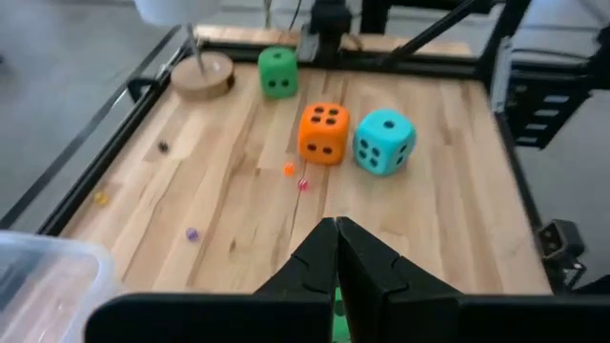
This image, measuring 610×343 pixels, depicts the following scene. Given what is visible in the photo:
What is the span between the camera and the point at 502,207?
49.5 cm

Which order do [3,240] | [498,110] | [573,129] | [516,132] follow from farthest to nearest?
[573,129] → [516,132] → [498,110] → [3,240]

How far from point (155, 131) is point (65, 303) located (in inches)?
13.36

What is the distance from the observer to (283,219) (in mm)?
489

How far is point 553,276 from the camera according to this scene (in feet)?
1.365

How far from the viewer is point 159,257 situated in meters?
0.450

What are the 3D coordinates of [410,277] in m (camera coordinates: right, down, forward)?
(0.021, 0.022, 0.064)

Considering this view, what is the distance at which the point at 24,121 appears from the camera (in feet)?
6.595

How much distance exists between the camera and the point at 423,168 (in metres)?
0.552

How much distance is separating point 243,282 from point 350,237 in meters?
0.377

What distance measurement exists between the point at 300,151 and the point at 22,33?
349.2cm

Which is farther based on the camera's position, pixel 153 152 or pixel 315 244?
pixel 153 152

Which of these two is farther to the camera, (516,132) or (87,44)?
(87,44)

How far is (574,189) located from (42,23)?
13.994 ft

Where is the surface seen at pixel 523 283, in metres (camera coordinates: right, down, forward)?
(0.295, 0.149, 0.417)

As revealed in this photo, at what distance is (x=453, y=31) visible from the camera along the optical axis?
2.739ft

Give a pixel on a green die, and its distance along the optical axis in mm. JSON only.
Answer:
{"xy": [278, 70], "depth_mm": 637}

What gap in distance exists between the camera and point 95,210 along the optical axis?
0.505 meters
